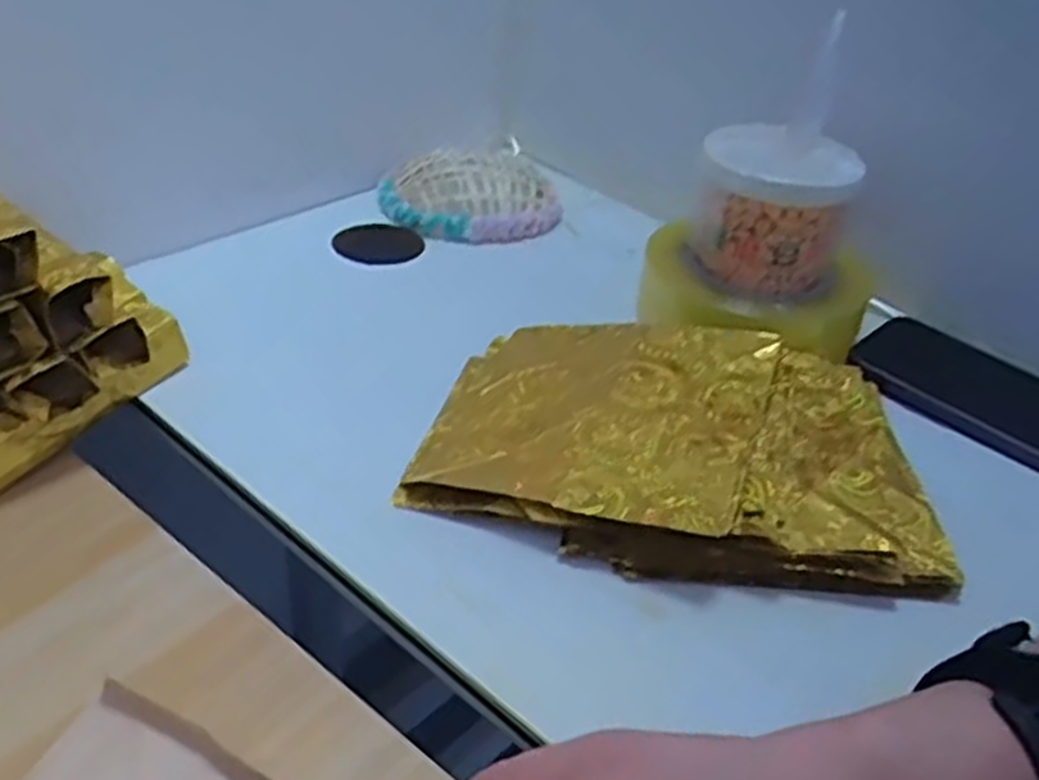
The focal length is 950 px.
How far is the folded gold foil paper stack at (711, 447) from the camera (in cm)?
45.9
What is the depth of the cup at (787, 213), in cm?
54.4
